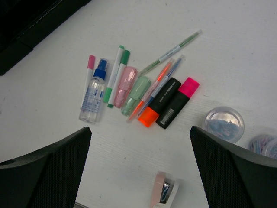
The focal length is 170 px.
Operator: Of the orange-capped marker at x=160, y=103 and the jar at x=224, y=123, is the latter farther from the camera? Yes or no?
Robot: No.
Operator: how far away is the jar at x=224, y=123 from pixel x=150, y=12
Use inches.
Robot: 10.6 inches.
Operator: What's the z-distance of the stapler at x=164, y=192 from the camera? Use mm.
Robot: 290 millimetres.
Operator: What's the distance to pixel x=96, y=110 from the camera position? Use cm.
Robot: 35.0 centimetres.
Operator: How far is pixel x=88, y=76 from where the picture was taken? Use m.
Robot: 0.357 metres.
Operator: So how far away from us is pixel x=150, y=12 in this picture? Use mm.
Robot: 359 millimetres.
